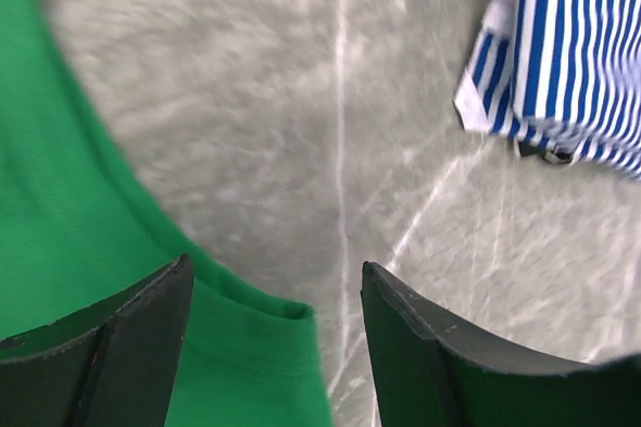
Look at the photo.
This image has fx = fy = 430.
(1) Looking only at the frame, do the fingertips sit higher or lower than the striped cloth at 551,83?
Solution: lower
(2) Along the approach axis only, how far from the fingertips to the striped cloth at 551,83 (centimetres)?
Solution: 8.8
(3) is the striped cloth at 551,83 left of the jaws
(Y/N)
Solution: N
